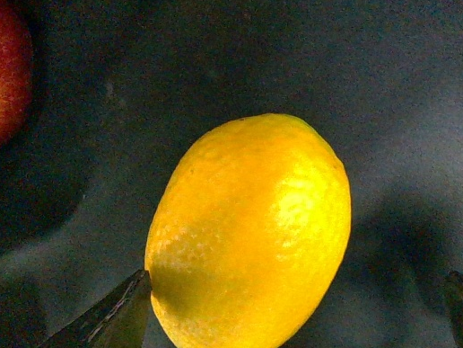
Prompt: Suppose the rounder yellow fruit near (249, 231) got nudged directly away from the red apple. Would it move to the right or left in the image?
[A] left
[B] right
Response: B

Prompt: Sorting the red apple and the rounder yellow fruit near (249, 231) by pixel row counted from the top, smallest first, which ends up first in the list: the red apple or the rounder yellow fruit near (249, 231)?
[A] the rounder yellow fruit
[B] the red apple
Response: B

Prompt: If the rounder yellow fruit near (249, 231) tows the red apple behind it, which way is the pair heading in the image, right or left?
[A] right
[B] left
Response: A

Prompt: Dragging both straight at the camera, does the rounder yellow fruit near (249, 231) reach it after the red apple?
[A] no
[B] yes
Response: A

